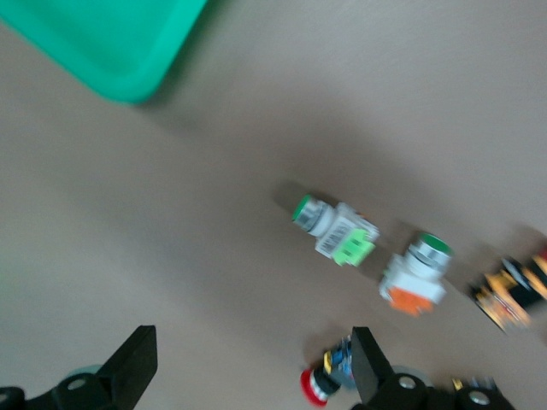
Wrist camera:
<question>How big is the depth gap between the surface at (370,306) and the surface at (466,13) in centimeters? Format: JSON</question>
<answer>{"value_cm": 10.6}</answer>
<question>Please estimate how far the surface at (162,25) lies from the surface at (466,13). I need it in centimeters. Format: JSON</question>
<answer>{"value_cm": 20.1}</answer>
<question>If I'm looking through this camera, how far away is the surface at (162,25) in centimeters? Format: JSON</question>
<answer>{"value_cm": 23.3}</answer>
<question>Identify the one closer to the camera: the surface at (193,143) or the surface at (340,20). Format: JSON</question>
<answer>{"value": "surface at (340,20)"}</answer>
<question>Please tell me the depth of the surface at (108,34) as seen from the camera. I need it in centimeters. Format: JSON</question>
<answer>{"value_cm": 24.2}</answer>
